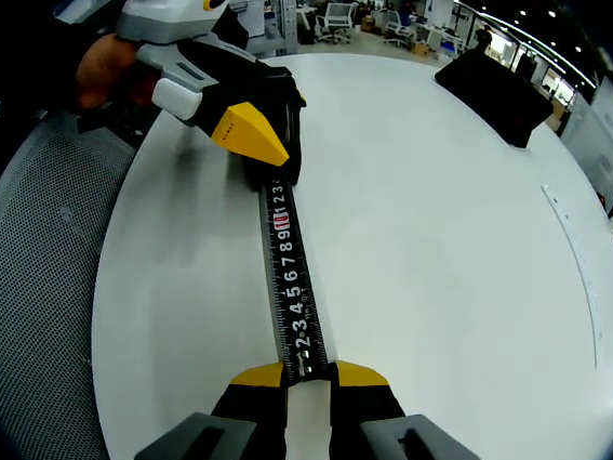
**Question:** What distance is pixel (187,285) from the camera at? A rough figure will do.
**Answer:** 0.15 m

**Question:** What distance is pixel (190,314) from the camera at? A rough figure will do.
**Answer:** 0.14 m

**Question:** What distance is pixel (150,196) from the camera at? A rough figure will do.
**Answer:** 0.20 m

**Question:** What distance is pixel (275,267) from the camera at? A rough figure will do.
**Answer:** 0.13 m

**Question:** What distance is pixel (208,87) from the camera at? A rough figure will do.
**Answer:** 0.11 m

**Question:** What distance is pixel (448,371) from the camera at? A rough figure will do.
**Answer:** 0.11 m

